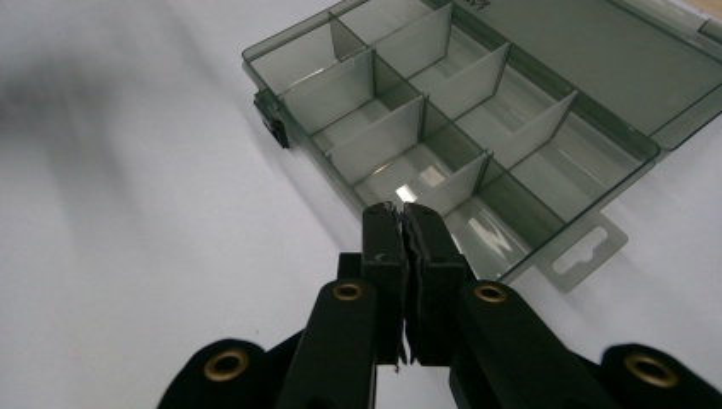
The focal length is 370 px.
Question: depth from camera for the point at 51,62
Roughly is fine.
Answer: 31 centimeters

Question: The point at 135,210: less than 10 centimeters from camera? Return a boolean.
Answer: False

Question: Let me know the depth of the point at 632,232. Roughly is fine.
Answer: 20 centimeters

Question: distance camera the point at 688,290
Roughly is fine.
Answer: 18 centimeters

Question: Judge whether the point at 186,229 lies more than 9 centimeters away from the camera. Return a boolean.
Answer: True

